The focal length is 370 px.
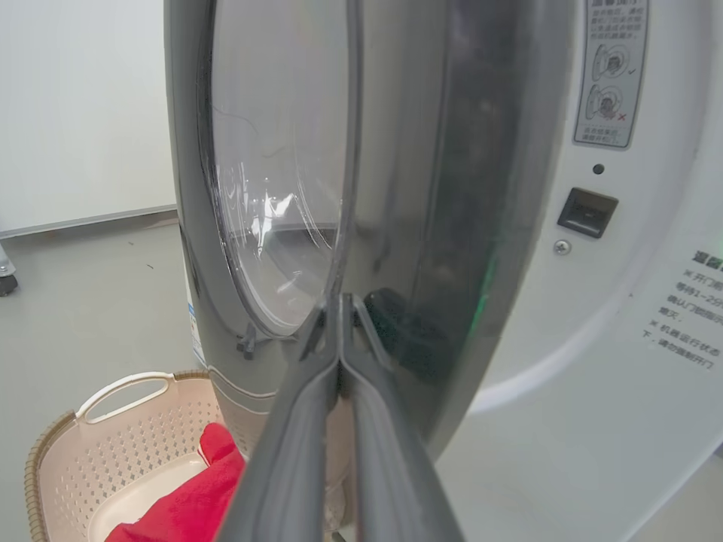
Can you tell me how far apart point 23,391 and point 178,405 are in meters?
0.322

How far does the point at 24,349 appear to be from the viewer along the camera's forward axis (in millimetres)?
587

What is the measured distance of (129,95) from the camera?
92.3 centimetres

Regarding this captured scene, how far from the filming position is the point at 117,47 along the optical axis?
2.844 feet

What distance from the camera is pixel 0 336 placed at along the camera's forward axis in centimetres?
60.2

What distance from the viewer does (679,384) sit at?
0.161 meters

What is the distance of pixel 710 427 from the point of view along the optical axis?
157mm

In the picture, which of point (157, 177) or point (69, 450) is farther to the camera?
point (157, 177)

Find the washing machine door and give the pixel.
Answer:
(445, 187)

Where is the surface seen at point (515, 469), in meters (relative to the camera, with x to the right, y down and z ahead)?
(0.092, 0.120, 0.220)

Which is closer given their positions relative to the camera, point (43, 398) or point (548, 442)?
point (548, 442)

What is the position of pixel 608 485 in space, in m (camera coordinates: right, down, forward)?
(0.128, 0.111, 0.190)

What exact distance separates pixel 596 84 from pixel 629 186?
0.047 metres

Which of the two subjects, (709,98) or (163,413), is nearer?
(709,98)

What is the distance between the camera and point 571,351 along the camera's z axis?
192 mm

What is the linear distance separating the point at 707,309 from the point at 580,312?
0.164 ft

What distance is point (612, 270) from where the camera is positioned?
7.13 inches
